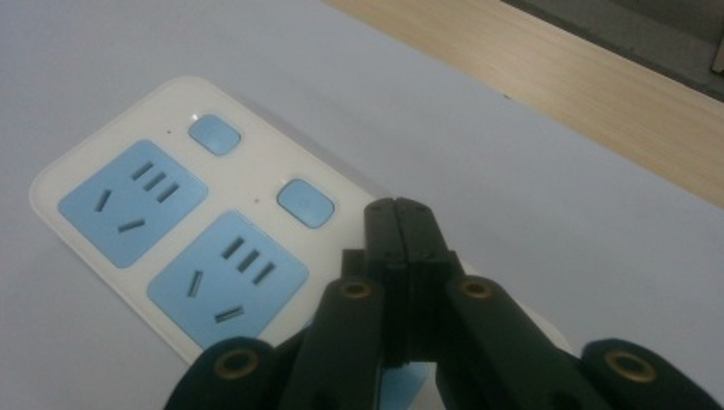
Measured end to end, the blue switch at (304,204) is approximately 0.018 m.
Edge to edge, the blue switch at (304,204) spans 0.012 m.
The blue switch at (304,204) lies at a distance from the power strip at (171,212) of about 0.041 m.
